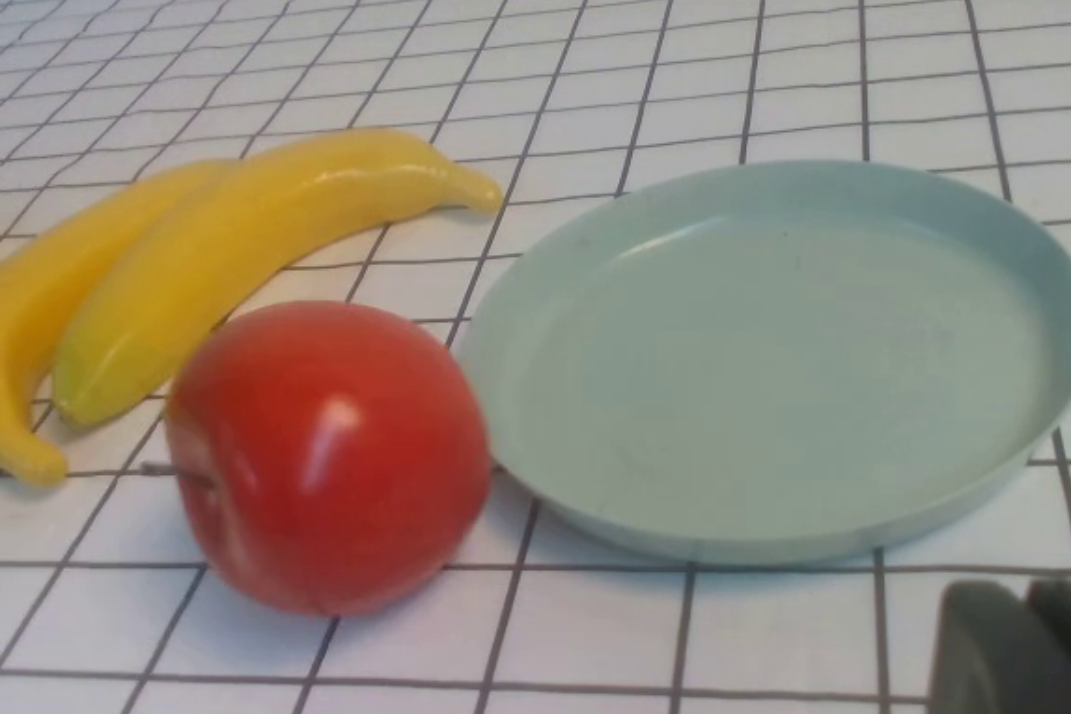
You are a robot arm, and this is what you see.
Question: With y measured upward from the image's bottom edge, which of the red apple or the banana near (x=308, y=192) comes first when sorting by y ascending?
Answer: the red apple

Question: Would a line sliding down from the top of the photo reach the red apple before the banana?
Answer: no

Question: To focus on the red apple instead of the banana, should a photographer set the lens farther or nearer?
Answer: nearer

